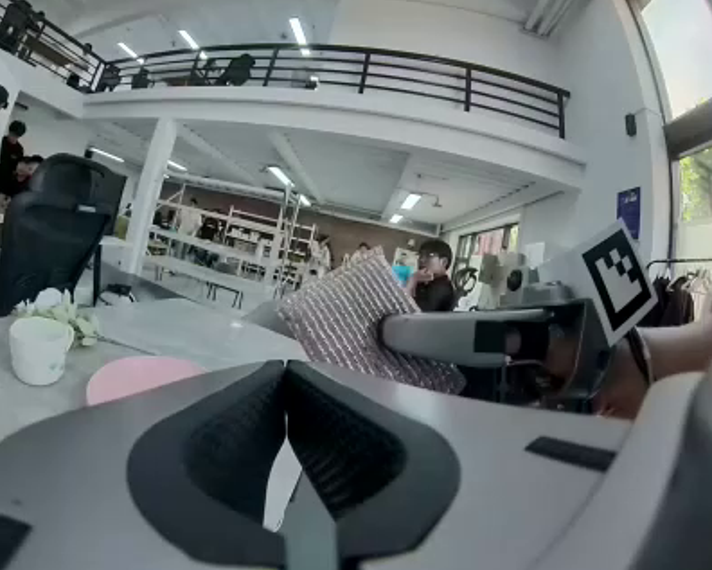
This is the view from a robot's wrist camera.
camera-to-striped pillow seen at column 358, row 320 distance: 0.19 m
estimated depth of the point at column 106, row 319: 0.54 m
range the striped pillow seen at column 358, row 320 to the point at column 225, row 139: 4.60 m
